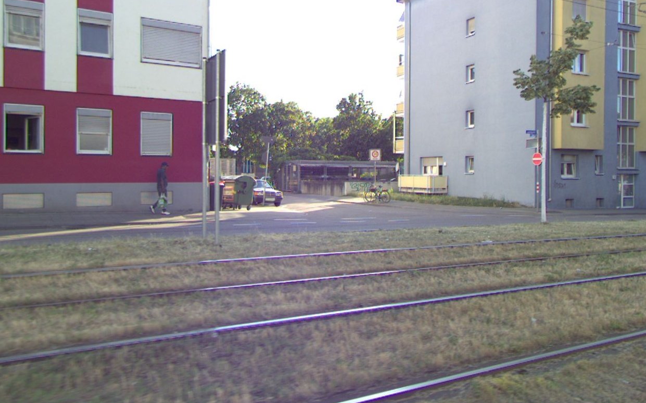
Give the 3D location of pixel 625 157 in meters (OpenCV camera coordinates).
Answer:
(18.60, -2.65, 32.18)

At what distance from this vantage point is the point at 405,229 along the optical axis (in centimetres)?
1149

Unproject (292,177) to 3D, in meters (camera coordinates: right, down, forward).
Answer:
(-2.86, -2.18, 46.75)

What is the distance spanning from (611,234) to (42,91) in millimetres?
16669

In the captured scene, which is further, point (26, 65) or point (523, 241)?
point (26, 65)

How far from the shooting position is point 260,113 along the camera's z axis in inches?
2111

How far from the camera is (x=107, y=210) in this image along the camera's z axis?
1645cm

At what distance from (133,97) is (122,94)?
385mm

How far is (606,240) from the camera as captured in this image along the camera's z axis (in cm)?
1052

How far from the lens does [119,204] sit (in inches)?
697

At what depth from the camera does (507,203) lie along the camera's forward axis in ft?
90.4

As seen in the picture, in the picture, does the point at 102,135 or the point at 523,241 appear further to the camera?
the point at 102,135

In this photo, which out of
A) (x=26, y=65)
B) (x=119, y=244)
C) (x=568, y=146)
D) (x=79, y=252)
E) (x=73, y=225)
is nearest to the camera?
(x=79, y=252)

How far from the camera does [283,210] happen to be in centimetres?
1969

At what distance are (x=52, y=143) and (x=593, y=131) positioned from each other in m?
27.3

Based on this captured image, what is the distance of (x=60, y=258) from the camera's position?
6578mm

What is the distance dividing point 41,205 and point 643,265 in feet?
53.8

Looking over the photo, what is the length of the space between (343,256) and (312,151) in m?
39.4

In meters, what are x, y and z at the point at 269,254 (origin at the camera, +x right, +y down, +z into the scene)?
(-0.79, 0.73, 7.50)

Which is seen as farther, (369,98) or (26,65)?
(369,98)

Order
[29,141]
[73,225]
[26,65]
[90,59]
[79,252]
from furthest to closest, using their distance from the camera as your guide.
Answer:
1. [29,141]
2. [90,59]
3. [26,65]
4. [73,225]
5. [79,252]

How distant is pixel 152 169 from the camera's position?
17.7 m

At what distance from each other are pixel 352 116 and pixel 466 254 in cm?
5542
